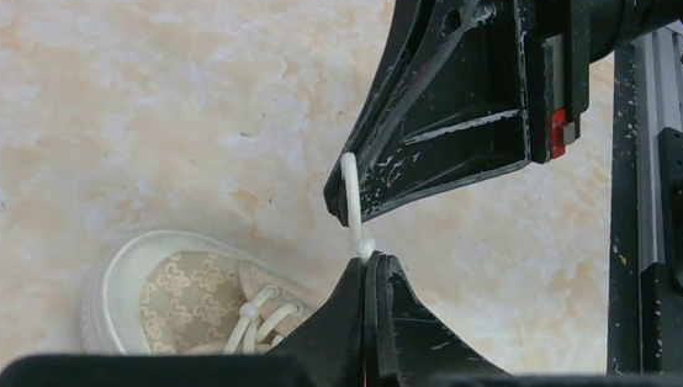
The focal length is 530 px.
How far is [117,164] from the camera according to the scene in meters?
0.360

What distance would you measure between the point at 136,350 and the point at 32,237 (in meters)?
0.118

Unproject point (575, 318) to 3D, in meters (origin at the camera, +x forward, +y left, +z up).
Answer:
(0.376, -0.170, -0.091)

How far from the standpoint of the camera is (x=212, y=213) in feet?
1.166

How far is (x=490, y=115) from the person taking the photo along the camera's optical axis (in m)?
0.203

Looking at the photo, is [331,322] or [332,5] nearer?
[331,322]

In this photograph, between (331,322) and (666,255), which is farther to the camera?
(666,255)

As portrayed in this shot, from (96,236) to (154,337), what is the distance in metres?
0.103

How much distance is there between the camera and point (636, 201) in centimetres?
48.0

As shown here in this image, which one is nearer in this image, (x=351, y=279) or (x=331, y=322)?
(x=331, y=322)

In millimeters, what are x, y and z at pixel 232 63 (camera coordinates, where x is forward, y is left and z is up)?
(439, 88, 105)

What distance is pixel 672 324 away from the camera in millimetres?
390

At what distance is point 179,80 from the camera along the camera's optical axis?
1.359 feet

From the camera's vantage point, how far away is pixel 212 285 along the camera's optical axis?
28.4cm

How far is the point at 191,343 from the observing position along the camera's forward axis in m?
0.265

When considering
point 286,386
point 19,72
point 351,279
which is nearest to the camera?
point 286,386

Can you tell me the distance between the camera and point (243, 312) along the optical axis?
262 millimetres

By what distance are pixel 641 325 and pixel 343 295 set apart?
1.257 feet

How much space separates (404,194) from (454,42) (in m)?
0.058

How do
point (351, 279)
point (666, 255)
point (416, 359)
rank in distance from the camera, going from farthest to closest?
1. point (666, 255)
2. point (351, 279)
3. point (416, 359)

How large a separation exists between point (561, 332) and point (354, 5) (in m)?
0.355

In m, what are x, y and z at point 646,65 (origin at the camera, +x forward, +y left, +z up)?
(0.603, -0.359, 0.150)

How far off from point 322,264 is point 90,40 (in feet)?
0.816
